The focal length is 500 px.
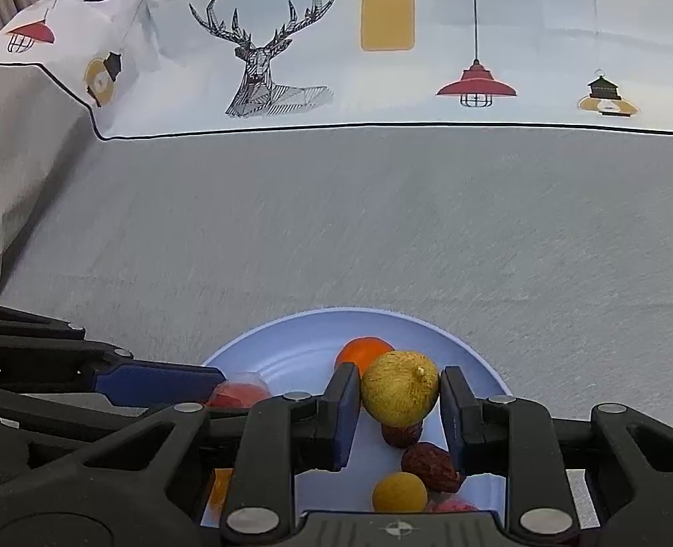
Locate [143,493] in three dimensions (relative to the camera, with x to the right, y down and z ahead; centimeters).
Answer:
(-2.9, 3.2, 6.4)

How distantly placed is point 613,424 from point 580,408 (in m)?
0.188

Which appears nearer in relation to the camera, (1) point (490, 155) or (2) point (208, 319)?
(2) point (208, 319)

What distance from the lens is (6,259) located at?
17.26 inches

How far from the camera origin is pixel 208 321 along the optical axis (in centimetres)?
34.3

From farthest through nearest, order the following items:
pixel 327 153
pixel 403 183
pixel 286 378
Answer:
pixel 327 153 → pixel 403 183 → pixel 286 378

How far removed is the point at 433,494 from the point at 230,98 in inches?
19.07

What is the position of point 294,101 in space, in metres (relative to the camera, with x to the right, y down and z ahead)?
(-0.048, -0.186, 0.521)

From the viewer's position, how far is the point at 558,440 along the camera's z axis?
3.38 inches

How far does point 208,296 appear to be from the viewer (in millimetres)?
358

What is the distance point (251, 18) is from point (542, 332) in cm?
49.7

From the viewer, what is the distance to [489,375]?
0.247 meters

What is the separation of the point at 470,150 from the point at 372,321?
0.206m

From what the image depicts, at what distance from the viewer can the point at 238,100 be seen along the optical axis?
1.790 ft

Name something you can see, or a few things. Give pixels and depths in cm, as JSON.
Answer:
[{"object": "small yellow fruit", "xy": [399, 492], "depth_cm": 21.3}, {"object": "yellow-green round fruit", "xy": [399, 387], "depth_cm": 13.3}]

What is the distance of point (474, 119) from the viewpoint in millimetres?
442

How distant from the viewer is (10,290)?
1.337 ft

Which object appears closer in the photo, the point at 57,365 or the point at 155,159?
the point at 57,365
